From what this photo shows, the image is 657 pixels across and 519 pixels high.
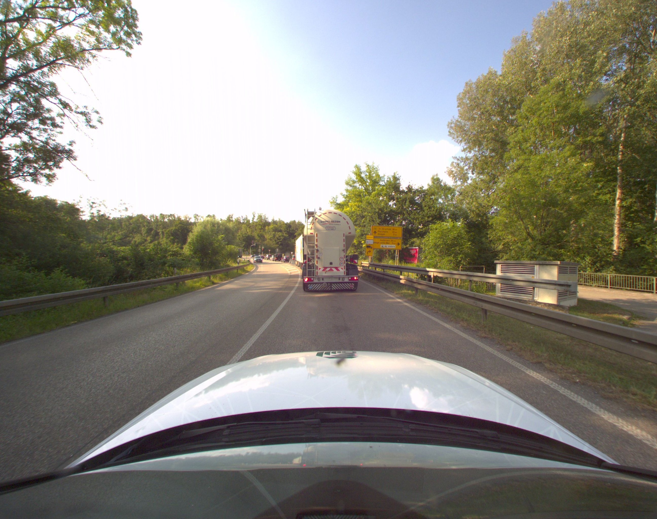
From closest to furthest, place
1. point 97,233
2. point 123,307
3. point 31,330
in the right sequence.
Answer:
point 31,330, point 123,307, point 97,233

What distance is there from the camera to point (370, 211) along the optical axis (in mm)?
27560

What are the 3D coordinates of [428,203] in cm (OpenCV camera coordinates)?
(1099, -621, 2837)

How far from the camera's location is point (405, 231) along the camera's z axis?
27.0 metres

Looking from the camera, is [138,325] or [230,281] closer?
[138,325]

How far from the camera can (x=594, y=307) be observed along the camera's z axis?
33.0 feet

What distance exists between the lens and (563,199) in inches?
455

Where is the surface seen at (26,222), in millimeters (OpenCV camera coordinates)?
(-15470, -1781, 12394)

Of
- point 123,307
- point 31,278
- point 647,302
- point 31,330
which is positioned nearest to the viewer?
point 31,330

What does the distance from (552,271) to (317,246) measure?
9140 millimetres

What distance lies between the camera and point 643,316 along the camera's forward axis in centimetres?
929

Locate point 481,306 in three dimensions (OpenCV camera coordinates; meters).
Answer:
(3.25, 1.04, 5.40)

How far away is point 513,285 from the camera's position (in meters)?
10.2

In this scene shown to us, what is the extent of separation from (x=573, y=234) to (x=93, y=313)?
17.2m

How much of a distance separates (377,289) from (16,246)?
678 inches

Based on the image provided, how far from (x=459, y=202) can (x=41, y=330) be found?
47.0 m

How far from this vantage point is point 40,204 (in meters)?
13.6

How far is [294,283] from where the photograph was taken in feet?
47.1

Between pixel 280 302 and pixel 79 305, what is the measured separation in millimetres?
5614

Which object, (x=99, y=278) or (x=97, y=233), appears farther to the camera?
(x=97, y=233)

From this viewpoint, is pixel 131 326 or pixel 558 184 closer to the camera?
pixel 131 326

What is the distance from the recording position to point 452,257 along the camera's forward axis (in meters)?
17.7

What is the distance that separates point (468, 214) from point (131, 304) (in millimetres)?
35407
